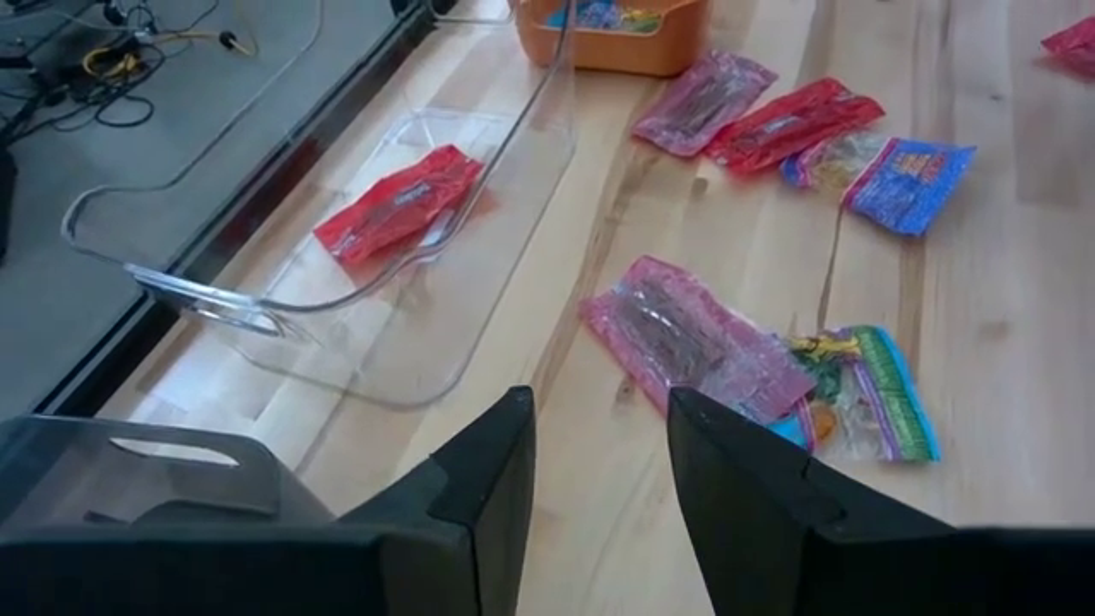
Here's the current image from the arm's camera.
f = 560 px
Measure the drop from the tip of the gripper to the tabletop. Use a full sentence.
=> To bring its tips level with the tabletop, the hand must descend 14.8cm.
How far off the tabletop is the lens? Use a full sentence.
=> The camera is 25.0cm above the tabletop.
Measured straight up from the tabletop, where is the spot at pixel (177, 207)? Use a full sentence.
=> Measured up from the tabletop, the spot at pixel (177, 207) is at 1.6cm.
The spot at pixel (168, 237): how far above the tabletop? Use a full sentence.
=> Measured up from the tabletop, the spot at pixel (168, 237) is at 1.6cm.
